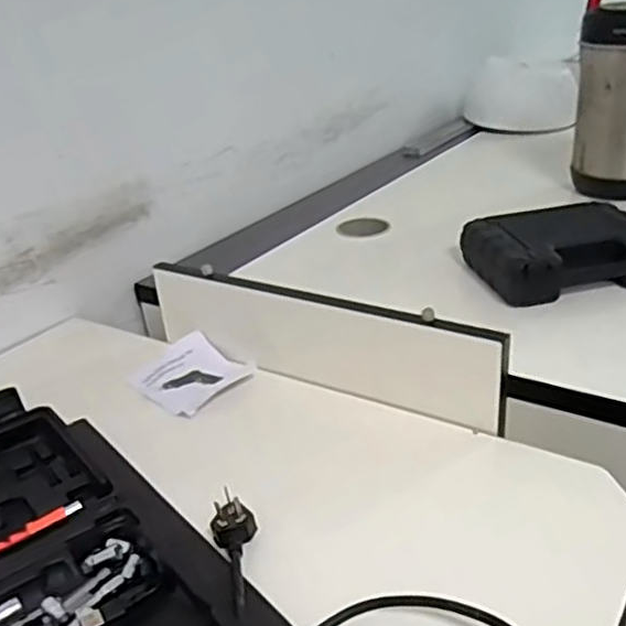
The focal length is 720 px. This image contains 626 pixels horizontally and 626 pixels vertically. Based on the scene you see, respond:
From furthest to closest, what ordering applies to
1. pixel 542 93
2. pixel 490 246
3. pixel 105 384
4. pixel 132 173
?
pixel 542 93 → pixel 132 173 → pixel 490 246 → pixel 105 384

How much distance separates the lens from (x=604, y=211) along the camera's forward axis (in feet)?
2.82

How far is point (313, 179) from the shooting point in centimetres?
117.4

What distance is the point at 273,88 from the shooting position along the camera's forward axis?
1.12 meters

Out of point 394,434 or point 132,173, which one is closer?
point 394,434

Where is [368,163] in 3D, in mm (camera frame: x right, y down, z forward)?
(98, -260, 1273)

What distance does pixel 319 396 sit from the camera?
2.225 ft

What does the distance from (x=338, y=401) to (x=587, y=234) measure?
35.6cm

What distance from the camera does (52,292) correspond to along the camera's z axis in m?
0.84

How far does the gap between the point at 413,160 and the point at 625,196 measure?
41.7cm

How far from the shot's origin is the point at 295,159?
1148 mm

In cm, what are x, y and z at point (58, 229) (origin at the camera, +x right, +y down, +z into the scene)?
(-28.7, -9.4, 84.5)

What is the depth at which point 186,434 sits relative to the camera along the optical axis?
642 millimetres

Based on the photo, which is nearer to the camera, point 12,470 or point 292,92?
point 12,470

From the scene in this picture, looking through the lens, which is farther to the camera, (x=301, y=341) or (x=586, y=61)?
(x=586, y=61)

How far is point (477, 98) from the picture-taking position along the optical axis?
4.733ft

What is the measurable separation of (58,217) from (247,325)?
27.2 centimetres

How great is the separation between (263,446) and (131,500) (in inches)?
5.74

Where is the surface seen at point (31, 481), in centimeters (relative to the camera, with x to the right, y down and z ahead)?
(-21.8, 13.1, 56.9)

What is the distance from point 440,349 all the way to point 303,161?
21.61 inches

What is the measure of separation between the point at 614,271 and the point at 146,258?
1.857 feet

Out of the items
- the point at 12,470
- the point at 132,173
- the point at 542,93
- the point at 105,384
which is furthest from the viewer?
the point at 542,93

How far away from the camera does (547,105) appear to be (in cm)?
144.9
